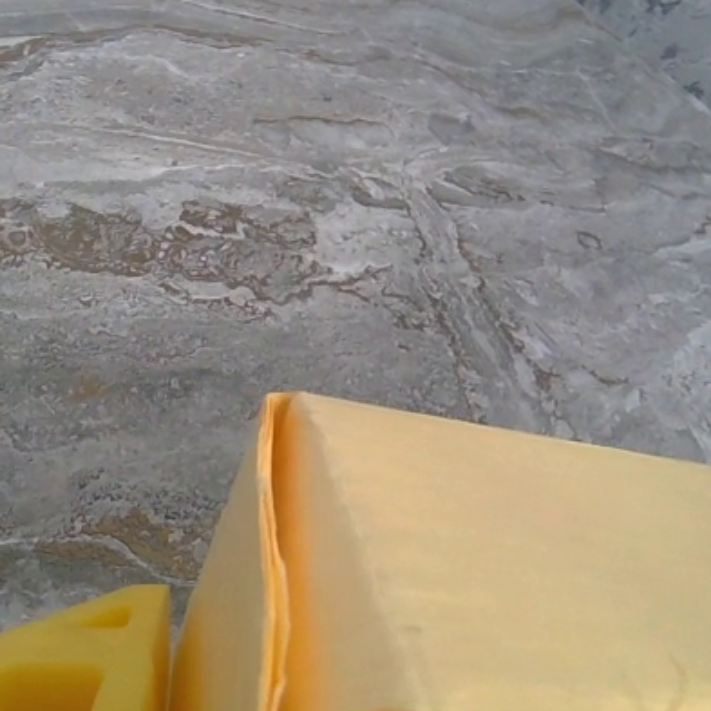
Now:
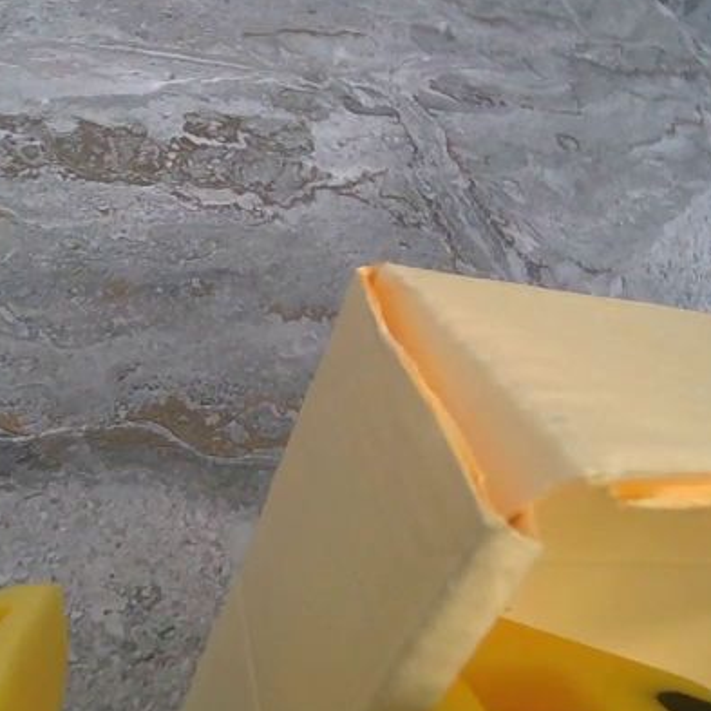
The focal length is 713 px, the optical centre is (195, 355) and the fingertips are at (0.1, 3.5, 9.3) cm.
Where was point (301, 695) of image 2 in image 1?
out of view
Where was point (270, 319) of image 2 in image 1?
[250, 425]
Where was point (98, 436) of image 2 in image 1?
[49, 550]
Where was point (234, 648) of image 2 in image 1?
out of view
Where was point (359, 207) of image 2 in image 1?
[358, 305]
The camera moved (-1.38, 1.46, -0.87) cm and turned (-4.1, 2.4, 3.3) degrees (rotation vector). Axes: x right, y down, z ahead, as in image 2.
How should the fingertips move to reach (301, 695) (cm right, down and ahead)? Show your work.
Same point in image 1: out of view, so can't triangulate
Estimated depth ≈ 7.8 cm
Right of the camera = (x - centre x) * depth / focal length = (301 - 195) * 7.8 / 713 = 1.2 cm
Down from the camera = (y - centre y) * depth / focal length = (695 - 355) * 7.8 / 713 = 3.7 cm
From the fingertips = (right, down, depth) - fingertips = (1.2, 3.7, 7.8) - (0.1, 3.5, 9.3) = (1.1, 0.2, -1.5) cm
Between the fingers? yes
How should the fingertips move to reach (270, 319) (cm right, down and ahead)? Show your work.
Same point in image 1: (250, 425)
Lens distortion: small
Without the rotation = (250, 425) rotated by (4.1, -2.4, -3.3) degrees = (222, 371)
Shift in y = 371 - 319 = 52 px
Pixels from centre = 371 - 355 = 16 px
Depth = (focal length * move down - pixels from centre * move ahead) / shift = (713 * 1.46 - 16 * (-0.87)) / 52 = (1040.98 - (-13.92)) / 52 = 1054.9 / 52 = 20.3 cm
Right of the camera = (x - centre x) * depth / focal length = (270 - 195) * 20.3 / 713 = 2.1 cm
Down from the camera = (y - centre y) * depth / focal length = (319 - 355) * 20.3 / 713 = -1.0 cm
From the fingertips = (right, down, depth) - fingertips = (2.1, -1.0, 20.3) - (0.1, 3.5, 9.3) = (2.0, -4.5, 11.0) cm
Between the fingers? no
